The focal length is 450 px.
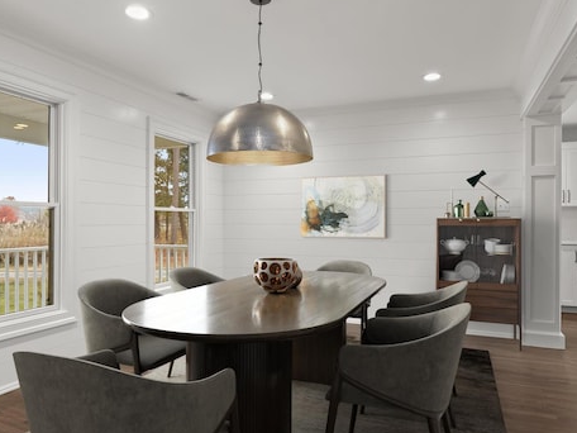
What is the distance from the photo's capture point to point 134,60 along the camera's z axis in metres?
3.95

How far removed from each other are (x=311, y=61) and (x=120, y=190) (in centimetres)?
216

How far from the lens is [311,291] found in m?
2.70

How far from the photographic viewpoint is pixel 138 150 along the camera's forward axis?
14.9 feet

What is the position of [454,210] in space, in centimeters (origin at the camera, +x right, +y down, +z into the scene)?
(177, -6, 476)

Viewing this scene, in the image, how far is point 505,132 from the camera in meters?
4.77

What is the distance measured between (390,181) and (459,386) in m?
2.56

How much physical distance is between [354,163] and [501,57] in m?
2.01

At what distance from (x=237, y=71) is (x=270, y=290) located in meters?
2.41

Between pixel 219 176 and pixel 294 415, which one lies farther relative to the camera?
pixel 219 176

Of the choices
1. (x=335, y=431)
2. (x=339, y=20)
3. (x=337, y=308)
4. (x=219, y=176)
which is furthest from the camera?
(x=219, y=176)

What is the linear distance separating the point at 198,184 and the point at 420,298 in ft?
10.9

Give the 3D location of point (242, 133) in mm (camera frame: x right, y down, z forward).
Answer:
(-251, -448, 2419)

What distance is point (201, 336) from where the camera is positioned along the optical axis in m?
1.66

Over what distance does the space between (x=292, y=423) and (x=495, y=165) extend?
352 cm

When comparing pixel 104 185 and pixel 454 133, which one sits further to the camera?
pixel 454 133

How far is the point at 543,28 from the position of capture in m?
3.05

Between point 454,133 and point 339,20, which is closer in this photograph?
point 339,20

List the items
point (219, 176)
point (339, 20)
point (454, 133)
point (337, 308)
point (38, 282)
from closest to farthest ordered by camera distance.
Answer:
point (337, 308)
point (339, 20)
point (38, 282)
point (454, 133)
point (219, 176)

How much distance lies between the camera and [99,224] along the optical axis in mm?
4034

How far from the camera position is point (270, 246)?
19.1 feet

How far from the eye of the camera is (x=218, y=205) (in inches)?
234

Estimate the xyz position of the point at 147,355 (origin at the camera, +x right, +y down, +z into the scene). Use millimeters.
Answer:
(-797, 782, 2521)
